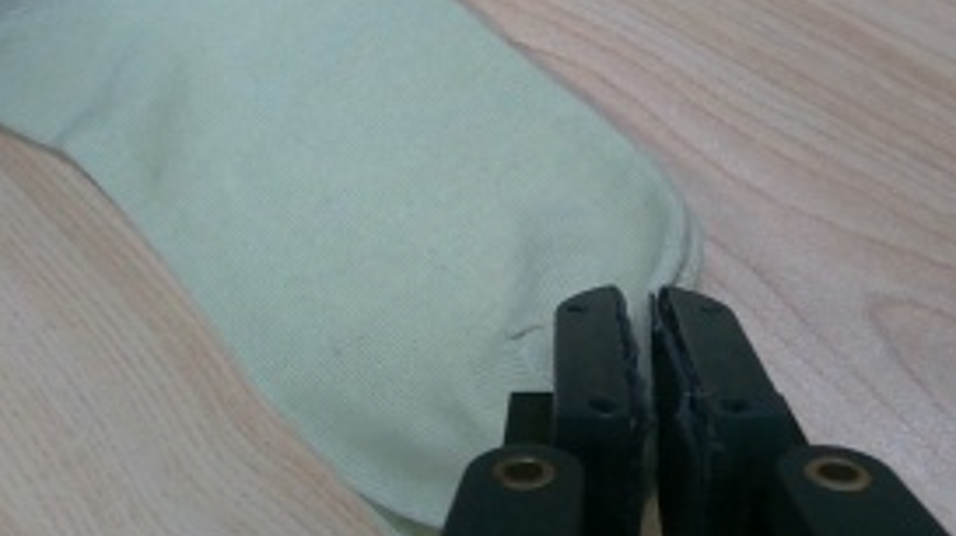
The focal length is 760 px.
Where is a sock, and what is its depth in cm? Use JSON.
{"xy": [379, 194], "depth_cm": 13.7}
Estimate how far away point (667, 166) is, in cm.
14.1
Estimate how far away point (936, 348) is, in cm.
12.6
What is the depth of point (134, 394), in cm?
14.4
